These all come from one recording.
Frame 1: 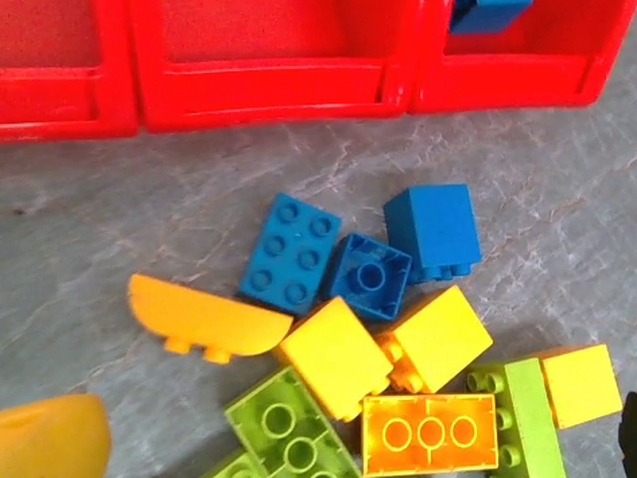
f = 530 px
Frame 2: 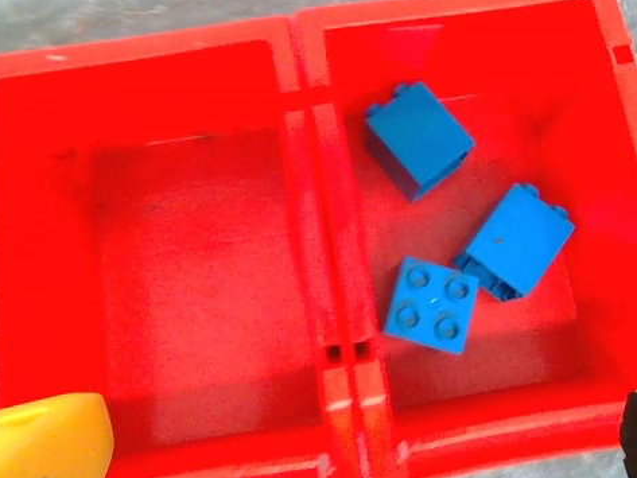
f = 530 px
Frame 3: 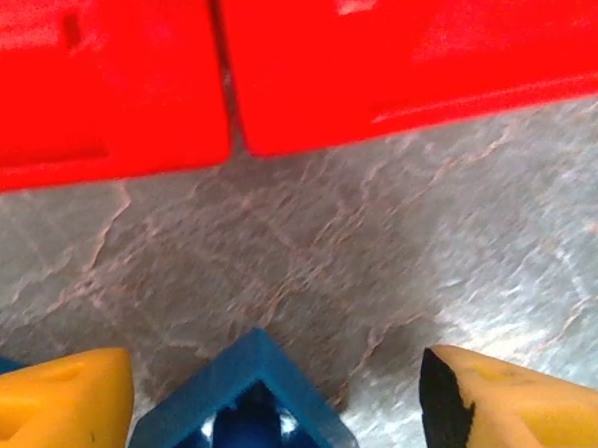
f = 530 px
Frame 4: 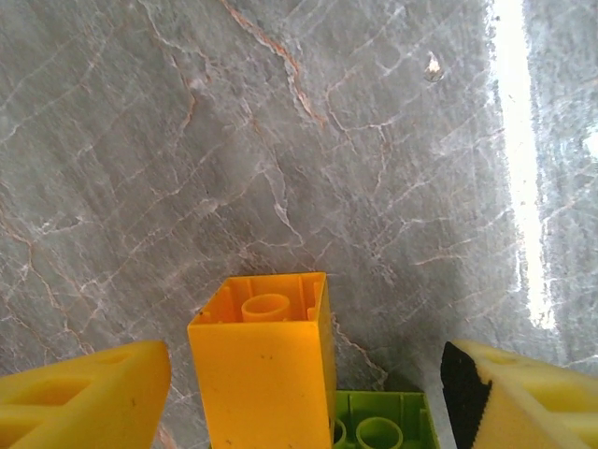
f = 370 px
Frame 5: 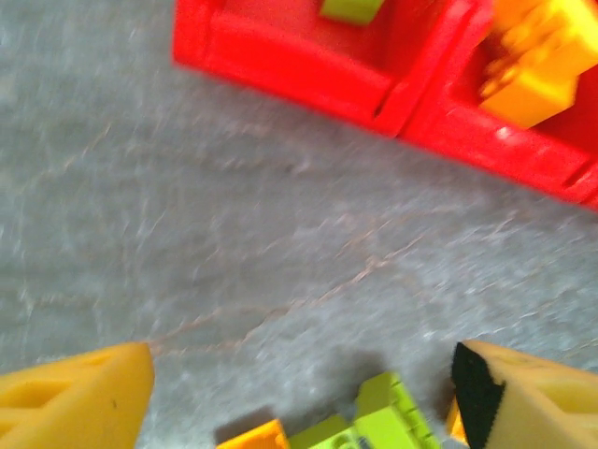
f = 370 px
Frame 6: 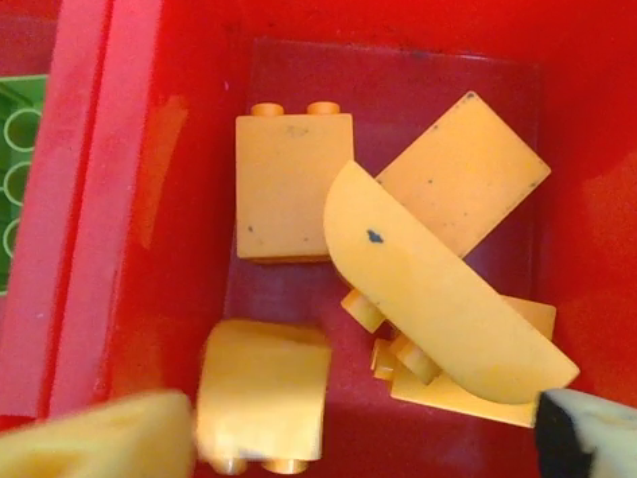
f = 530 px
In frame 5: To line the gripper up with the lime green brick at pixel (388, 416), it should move four centimetres right and eight centimetres down.
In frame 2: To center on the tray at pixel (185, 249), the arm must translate left.
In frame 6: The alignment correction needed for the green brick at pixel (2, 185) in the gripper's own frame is eleven centimetres left and one centimetre up.
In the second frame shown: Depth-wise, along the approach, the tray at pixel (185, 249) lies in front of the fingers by fifteen centimetres.
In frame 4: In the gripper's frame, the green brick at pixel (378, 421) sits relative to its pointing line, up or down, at three centimetres down.
